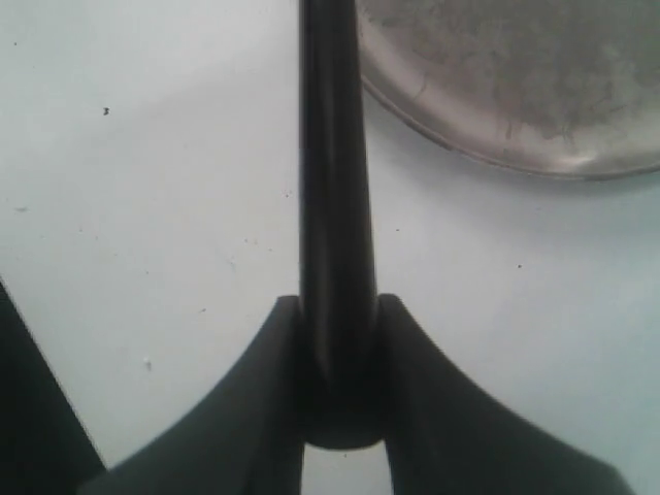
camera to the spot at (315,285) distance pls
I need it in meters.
~0.111 meters
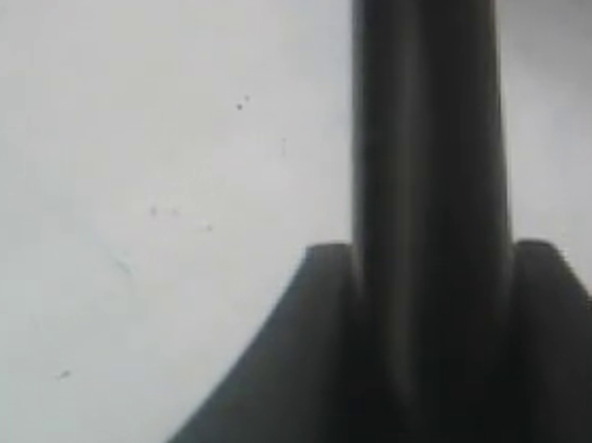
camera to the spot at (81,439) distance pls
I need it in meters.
~0.234 meters
